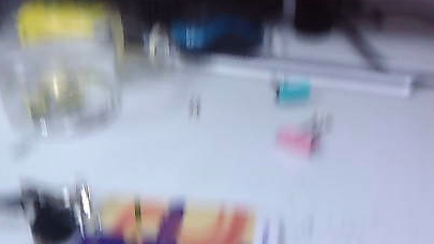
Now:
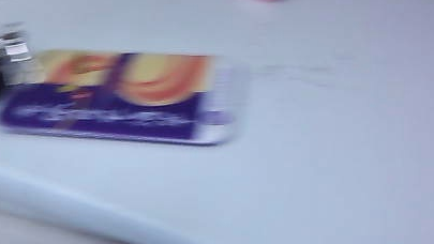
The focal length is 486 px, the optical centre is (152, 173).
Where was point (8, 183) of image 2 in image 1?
out of view
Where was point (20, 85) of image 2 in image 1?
[87, 235]
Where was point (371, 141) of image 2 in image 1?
out of view
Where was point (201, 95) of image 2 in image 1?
out of view
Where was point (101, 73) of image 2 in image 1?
[157, 224]
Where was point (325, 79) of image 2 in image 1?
[357, 242]
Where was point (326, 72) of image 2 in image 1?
[357, 234]
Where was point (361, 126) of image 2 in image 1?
out of view
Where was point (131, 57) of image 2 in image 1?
[183, 208]
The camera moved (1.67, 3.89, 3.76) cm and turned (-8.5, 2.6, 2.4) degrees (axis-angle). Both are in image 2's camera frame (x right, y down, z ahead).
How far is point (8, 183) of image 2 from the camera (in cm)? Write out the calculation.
Match in image 1: out of view, so can't triangulate
Depth by eye ≈ 20.8 cm
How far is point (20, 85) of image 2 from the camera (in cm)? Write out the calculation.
Match in image 1: (87, 235)
Lens distortion: small
With the camera's turn undone = (87, 235) rotated by (8.5, -2.6, -2.4) degrees = (66, 166)
Parallax in y = 166 - 85 = 81 px
Pixels from centre = 166 - 173 = -7 px
Depth = (focal length × move down - pixels from centre × move ahead) / parallax = (486 × 3.89 - (-7) × 3.76) / 81 = (1890.54 - (-26.32)) / 81 = 1916.86 / 81 = 23.7 cm
